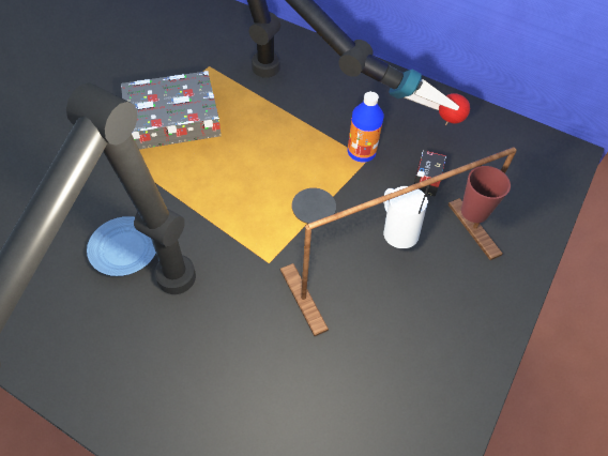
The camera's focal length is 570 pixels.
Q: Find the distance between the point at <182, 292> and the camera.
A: 1.13 m
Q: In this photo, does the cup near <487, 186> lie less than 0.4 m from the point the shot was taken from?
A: No
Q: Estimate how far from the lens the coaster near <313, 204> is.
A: 1.26 m
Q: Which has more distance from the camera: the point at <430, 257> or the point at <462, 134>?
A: The point at <462, 134>
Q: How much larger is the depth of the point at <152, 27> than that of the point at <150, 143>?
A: 0.26 m
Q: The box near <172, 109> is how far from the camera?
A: 1.33 m
